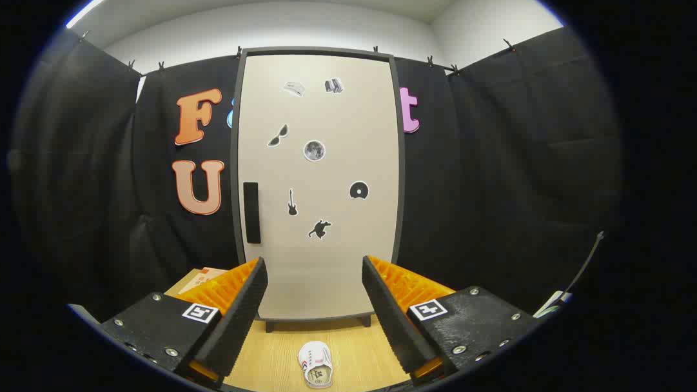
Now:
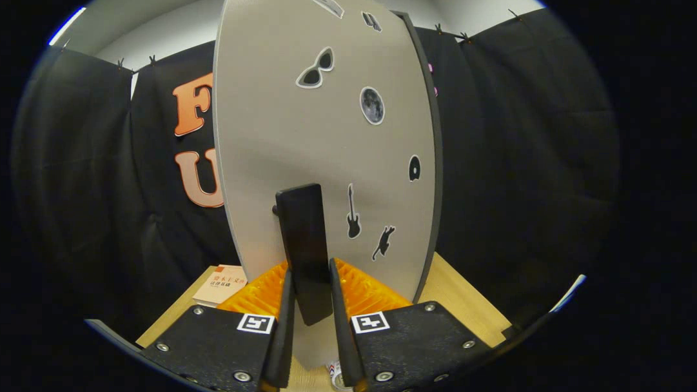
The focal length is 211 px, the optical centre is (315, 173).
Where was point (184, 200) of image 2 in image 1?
[175, 204]
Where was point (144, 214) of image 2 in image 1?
[136, 213]
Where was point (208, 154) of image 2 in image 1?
[204, 165]
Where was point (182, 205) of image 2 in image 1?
[173, 209]
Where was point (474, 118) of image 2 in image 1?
[451, 149]
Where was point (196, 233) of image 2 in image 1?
[184, 236]
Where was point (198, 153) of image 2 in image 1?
[195, 163]
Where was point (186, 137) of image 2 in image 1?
[185, 147]
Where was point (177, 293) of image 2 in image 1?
[159, 291]
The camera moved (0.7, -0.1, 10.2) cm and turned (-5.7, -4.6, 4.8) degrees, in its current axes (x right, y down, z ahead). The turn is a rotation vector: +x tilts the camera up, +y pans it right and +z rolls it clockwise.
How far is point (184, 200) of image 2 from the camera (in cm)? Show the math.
Match in image 1: (175, 204)
Lens distortion: too large to triangulate
Estimated depth: about 82.6 cm
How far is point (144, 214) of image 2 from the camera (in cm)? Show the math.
Match in image 1: (136, 213)
Lens distortion: too large to triangulate
Estimated depth: about 76.3 cm
